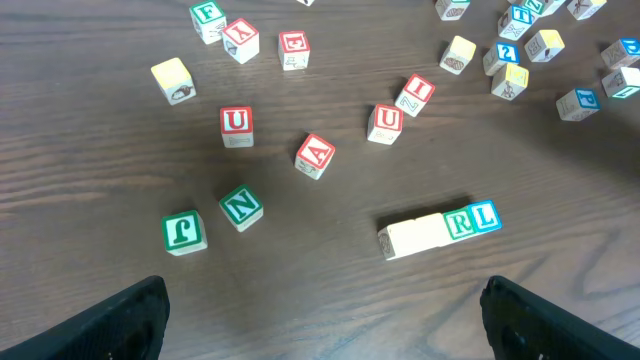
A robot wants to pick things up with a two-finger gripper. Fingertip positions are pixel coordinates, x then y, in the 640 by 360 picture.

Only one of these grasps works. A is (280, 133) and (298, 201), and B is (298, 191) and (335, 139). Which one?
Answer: B

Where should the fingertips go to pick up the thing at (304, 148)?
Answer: [[292, 148], [333, 174]]

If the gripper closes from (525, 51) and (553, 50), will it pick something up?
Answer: Yes

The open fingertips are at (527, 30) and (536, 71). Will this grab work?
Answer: No

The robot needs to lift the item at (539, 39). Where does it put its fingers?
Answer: [[532, 30], [545, 71]]

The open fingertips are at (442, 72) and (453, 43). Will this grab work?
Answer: Yes

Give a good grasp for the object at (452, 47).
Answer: [[435, 51], [471, 68]]

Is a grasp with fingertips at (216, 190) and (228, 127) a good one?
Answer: No

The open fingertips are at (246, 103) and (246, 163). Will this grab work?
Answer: Yes

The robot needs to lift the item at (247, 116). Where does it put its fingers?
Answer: [[212, 133], [263, 130]]

